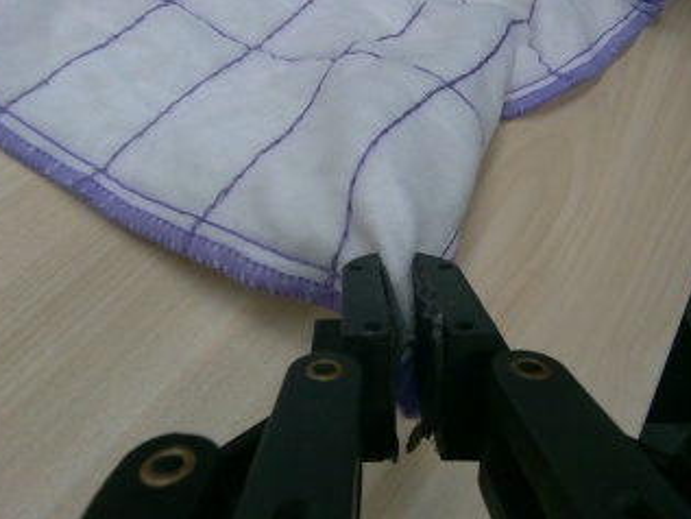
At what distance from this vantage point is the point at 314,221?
12.1 cm

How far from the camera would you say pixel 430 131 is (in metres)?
0.141

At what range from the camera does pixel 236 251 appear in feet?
0.416

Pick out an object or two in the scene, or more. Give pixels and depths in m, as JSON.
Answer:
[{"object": "cloth", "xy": [258, 129], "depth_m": 0.161}]

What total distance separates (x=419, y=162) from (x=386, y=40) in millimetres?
87

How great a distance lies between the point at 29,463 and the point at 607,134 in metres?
0.221

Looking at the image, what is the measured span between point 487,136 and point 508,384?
121 millimetres

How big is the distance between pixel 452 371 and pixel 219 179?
0.322 ft

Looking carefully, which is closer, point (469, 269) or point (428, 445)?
point (428, 445)

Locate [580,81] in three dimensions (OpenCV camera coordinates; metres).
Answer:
(0.101, -0.076, 0.199)

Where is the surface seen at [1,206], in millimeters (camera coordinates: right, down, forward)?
(-104, -16, 145)

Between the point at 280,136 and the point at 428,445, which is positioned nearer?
the point at 428,445

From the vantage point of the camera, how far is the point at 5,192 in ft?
0.485

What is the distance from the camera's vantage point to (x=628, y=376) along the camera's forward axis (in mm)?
137

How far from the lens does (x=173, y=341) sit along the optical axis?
0.129 meters

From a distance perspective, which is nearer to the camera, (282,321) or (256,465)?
(256,465)

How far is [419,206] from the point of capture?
4.84 inches

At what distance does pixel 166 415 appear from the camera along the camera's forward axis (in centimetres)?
12.0
